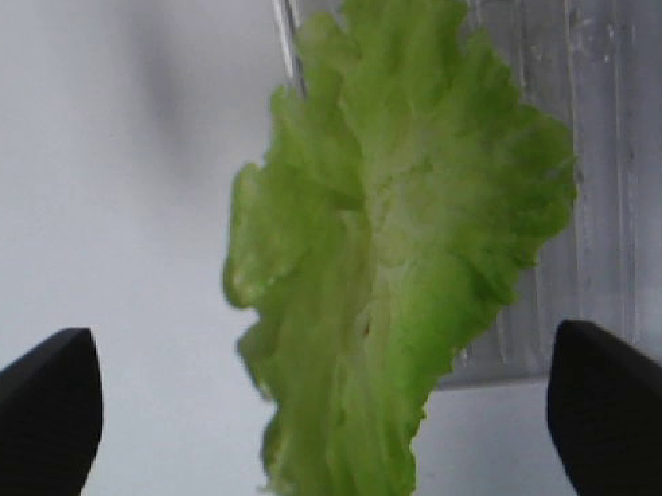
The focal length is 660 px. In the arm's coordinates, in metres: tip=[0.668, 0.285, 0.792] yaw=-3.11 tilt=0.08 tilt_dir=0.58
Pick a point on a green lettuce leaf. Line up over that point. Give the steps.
Green lettuce leaf: pixel (408, 190)
Spot straight below the gripper: (322, 372)
Gap right in the picture ~ 0.017 m
Gap up in the picture ~ 0.020 m
Picture right, in the arm's axes = (cos(yaw), sin(yaw)) = (cos(-3.11), sin(-3.11)) = (-1.000, -0.032)
Picture up, in the arm's axes = (-sin(yaw), cos(yaw)) = (0.032, -1.000)
Move = gap right * picture right + gap up * picture up = 0.017 * (-1.000, -0.032) + 0.020 * (0.032, -1.000) = (-0.016, -0.021) m
New position = tip + move = (0.668, 0.285) + (-0.016, -0.021) = (0.652, 0.264) m
Length of the move = sqrt((-0.016)**2 + (-0.021)**2) = 0.026 m
Already lined up (within 0.02 m)? 0.026 >= 0.02, so no
